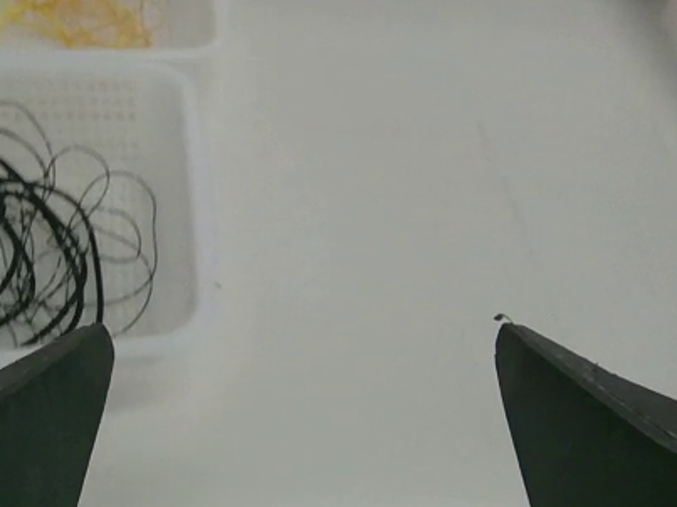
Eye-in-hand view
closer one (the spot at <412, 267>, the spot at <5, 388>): The spot at <5, 388>
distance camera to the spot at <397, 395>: 0.528 m
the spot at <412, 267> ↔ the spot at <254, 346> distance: 0.165 m
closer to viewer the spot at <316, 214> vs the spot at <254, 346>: The spot at <254, 346>
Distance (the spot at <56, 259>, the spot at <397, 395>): 0.299 m
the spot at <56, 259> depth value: 0.530 m
